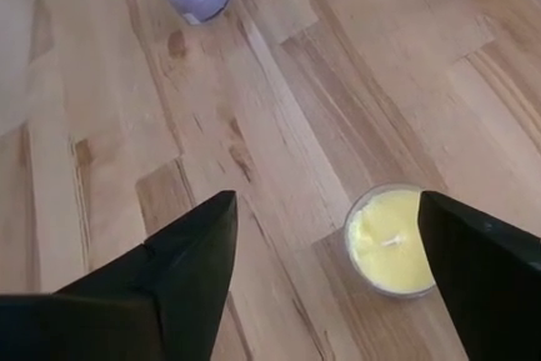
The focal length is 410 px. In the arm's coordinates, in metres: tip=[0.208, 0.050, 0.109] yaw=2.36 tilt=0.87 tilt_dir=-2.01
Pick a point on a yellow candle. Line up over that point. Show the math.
Yellow candle: at (382, 235)
Spot straight below the gripper: (393, 257)
Error right in the picture ≈ -0.004 m
Error up in the picture ≈ 0.010 m
Picture right, in the arm's axes = (cos(yaw), sin(yaw)) = (cos(2.36), sin(2.36)) = (-0.710, 0.704)
Picture up, in the arm's axes = (-sin(yaw), cos(yaw)) = (-0.704, -0.710)
Move = error right × picture right + error up × picture up = -0.004 × (-0.710, 0.704) + 0.010 × (-0.704, -0.710) = (-0.004, -0.010) m
Target = tip + move = (0.208, 0.050) + (-0.004, -0.010) = (0.204, 0.040) m
Length of the move = √((-0.004)² + (-0.010)²) = 0.011 m
Lined up to begin with (within 0.02 m)? 0.011 < 0.02, so yes
